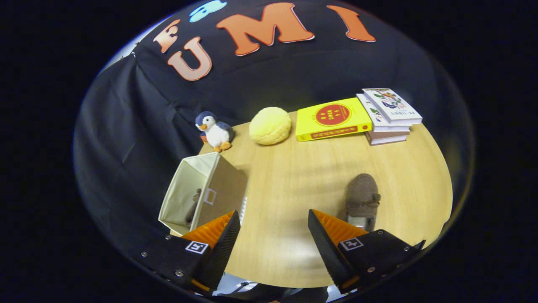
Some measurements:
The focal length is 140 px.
If the small penguin plush at [217, 129] drifted to the right in the image, would it gain clearance from the yellow book?
No
If the yellow book and the small penguin plush at [217, 129] traded places, would the small penguin plush at [217, 129] then be on the left or right of the yellow book in the photo?
Right
